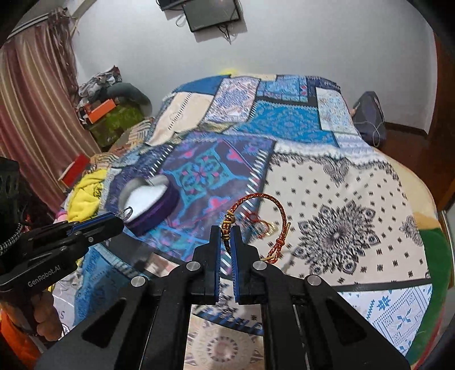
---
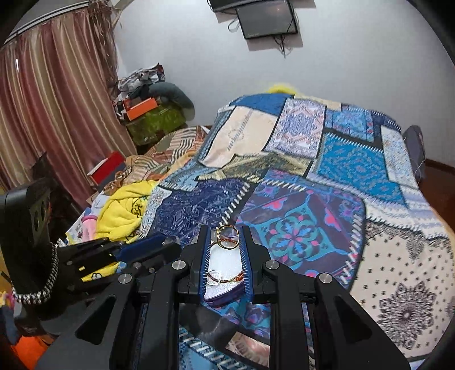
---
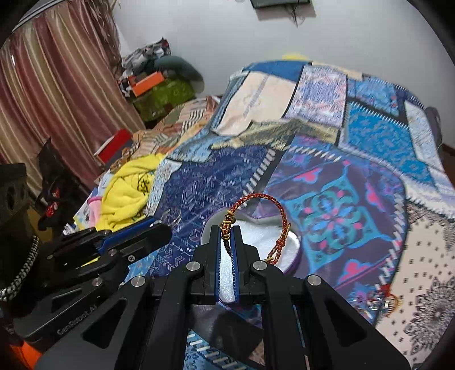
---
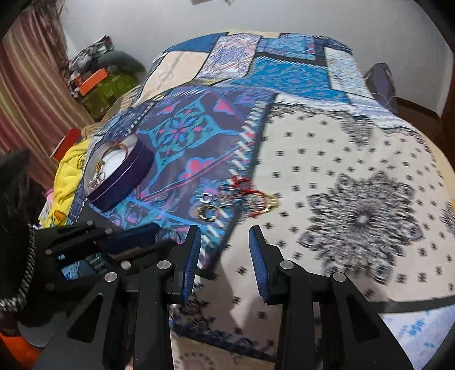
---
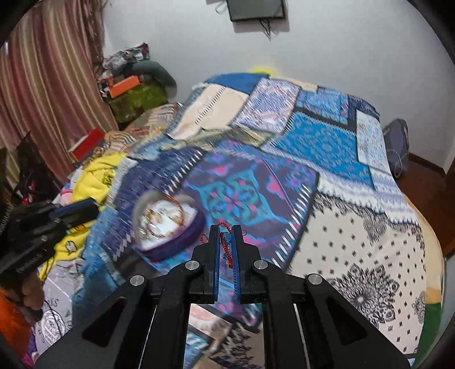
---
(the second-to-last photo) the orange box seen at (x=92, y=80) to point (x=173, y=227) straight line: 161 cm
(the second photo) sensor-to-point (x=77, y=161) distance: 123 cm
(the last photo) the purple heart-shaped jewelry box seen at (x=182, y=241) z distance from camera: 20 cm
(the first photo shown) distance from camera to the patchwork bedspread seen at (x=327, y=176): 22 cm
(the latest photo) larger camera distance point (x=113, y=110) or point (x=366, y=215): point (x=113, y=110)
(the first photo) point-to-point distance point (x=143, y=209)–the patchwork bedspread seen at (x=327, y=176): 26 cm
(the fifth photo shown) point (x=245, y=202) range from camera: 23 cm
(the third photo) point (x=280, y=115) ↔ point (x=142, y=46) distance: 156 cm
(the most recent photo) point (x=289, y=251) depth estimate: 19 cm
